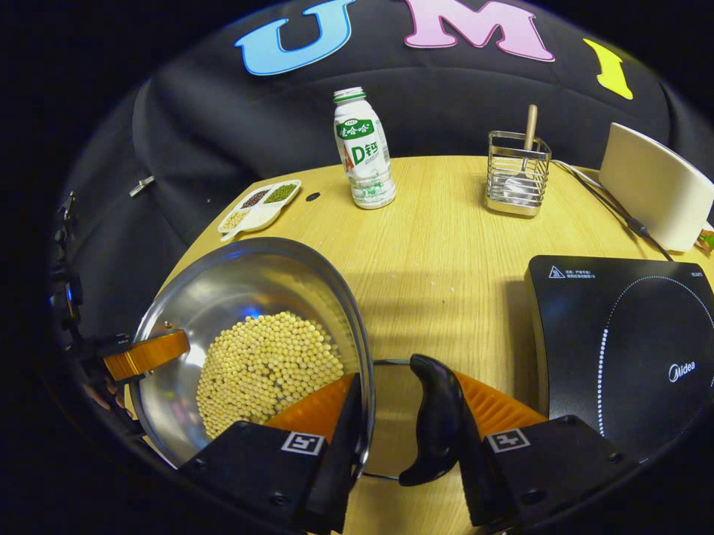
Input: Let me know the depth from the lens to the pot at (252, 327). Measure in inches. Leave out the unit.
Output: 9.1
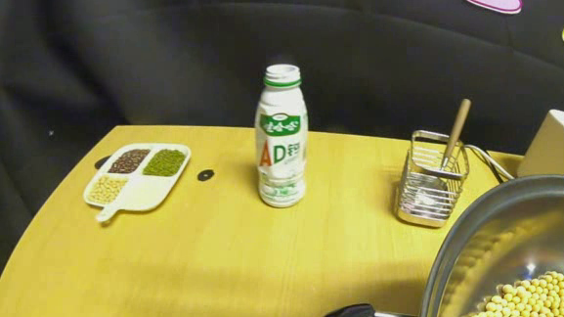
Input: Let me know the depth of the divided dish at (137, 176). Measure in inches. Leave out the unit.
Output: 18.5
